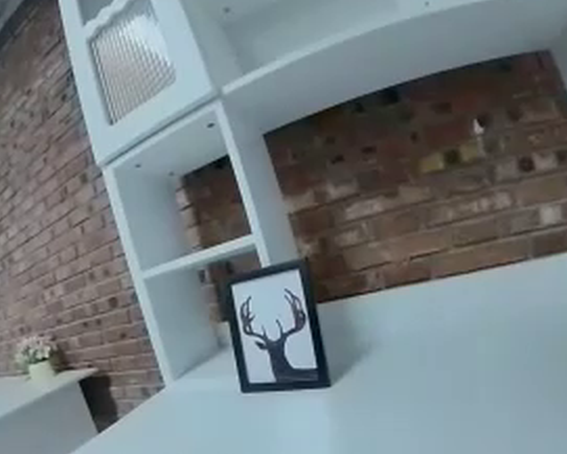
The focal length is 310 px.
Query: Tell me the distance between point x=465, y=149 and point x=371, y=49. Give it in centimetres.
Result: approx 35.1 cm
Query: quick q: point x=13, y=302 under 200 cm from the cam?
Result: yes
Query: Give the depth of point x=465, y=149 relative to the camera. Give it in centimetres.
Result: It's roughly 73.8 cm from the lens.
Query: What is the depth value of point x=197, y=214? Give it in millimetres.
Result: Point x=197, y=214 sits about 898 mm away.
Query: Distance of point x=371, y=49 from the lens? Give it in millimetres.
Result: Depth: 539 mm.
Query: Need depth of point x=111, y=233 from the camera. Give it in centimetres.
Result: Roughly 97.8 cm from the viewpoint.
